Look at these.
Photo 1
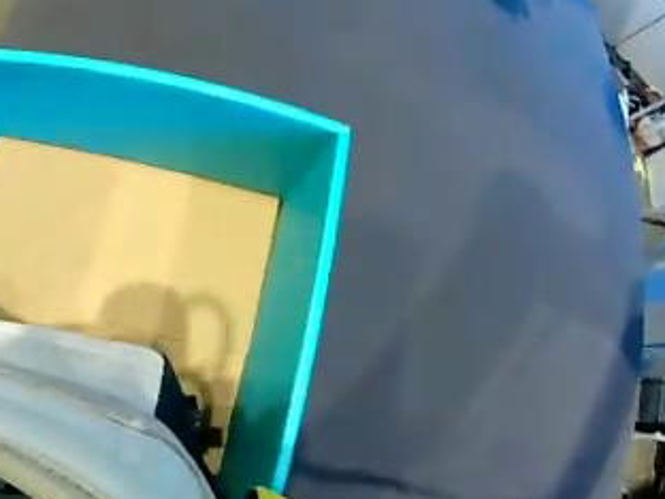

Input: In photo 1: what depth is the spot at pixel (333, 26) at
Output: 503 mm
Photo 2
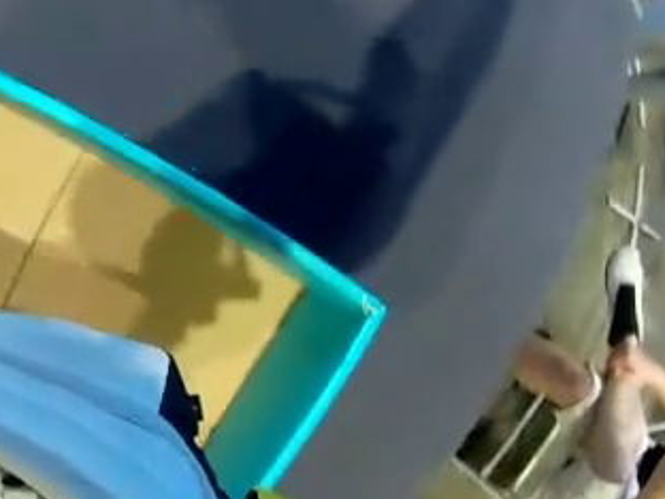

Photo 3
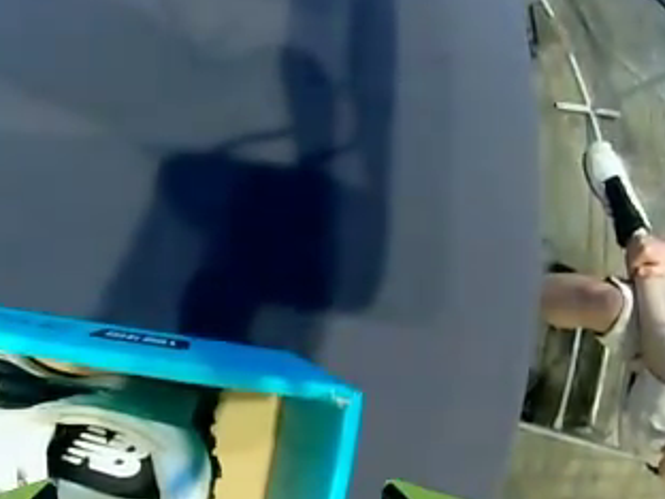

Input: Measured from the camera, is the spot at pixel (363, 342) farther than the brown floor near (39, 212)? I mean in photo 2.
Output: no
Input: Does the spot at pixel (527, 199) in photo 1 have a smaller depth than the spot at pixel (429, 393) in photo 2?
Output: no
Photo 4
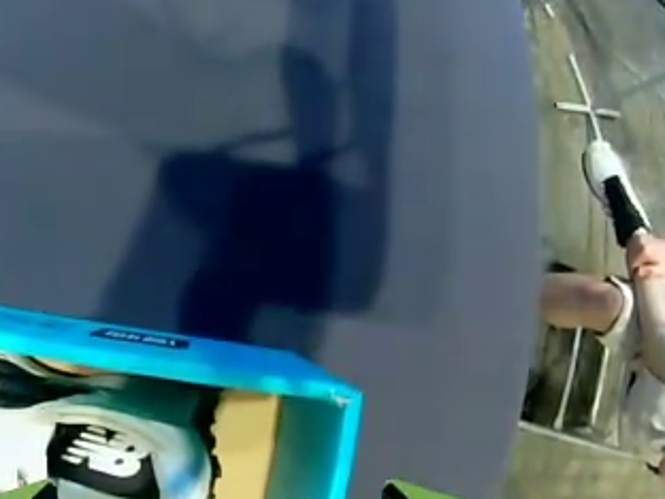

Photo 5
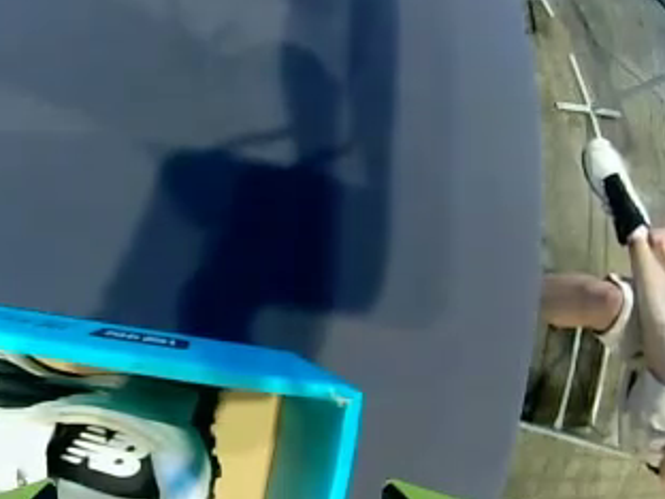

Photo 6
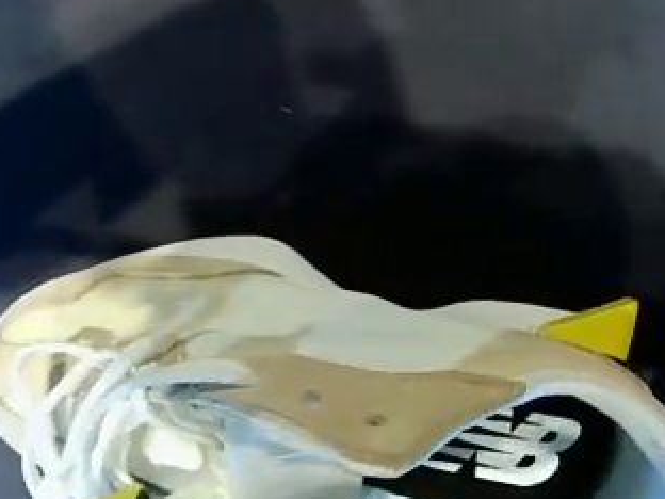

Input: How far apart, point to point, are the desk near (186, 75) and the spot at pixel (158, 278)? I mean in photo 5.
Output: 168 mm
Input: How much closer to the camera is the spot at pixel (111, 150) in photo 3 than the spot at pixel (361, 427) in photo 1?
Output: 87 mm
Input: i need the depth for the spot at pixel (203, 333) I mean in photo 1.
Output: 359 mm
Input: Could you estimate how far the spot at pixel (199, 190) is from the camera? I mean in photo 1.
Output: 387 mm
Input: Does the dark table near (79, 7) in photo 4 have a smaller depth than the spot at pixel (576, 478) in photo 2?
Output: yes
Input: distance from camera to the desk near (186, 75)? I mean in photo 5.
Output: 338 mm
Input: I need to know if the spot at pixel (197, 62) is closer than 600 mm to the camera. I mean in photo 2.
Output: yes
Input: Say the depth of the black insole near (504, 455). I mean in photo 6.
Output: 147 mm
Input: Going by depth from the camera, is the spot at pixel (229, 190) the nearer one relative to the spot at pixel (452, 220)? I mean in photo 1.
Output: yes
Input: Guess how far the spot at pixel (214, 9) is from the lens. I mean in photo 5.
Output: 353 mm
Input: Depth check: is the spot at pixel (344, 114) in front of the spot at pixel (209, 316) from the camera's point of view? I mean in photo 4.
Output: no
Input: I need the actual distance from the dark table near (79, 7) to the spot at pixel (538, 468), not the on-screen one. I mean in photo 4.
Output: 1698 mm
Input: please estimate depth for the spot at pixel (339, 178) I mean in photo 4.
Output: 364 mm
